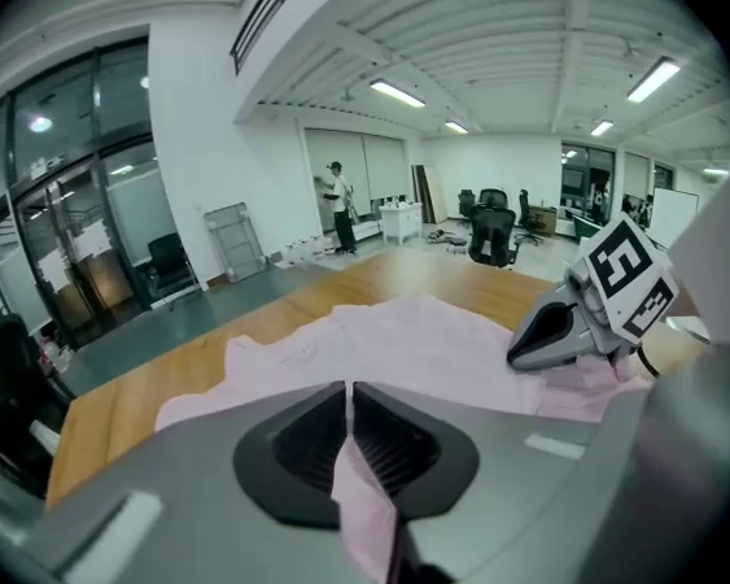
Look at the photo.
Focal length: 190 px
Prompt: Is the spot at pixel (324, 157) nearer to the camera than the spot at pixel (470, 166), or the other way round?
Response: It's the spot at pixel (324, 157).

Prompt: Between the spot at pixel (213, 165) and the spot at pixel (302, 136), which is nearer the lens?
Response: The closer one is the spot at pixel (213, 165).

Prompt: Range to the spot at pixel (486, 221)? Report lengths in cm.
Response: Estimated at 187 centimeters.

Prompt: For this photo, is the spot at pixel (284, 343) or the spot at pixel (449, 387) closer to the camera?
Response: the spot at pixel (449, 387)

